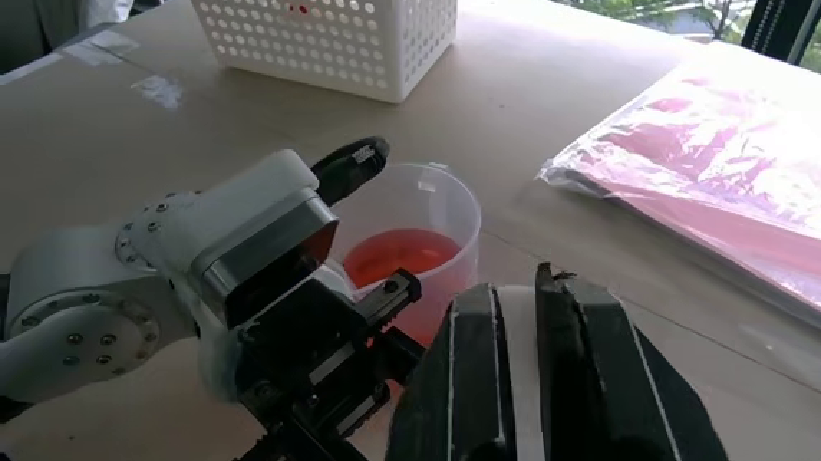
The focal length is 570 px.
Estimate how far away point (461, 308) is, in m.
0.082
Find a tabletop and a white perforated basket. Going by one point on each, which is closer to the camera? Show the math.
Tabletop: at (603, 236), depth ≈ 44.1 cm
White perforated basket: at (309, 0), depth ≈ 49.2 cm
Compare the depths: 44.1 < 49.2
Closer to the camera: tabletop
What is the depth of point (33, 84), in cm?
62.9
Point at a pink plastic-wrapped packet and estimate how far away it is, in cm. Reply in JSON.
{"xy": [747, 198], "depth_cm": 44.7}
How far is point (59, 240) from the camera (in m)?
0.233
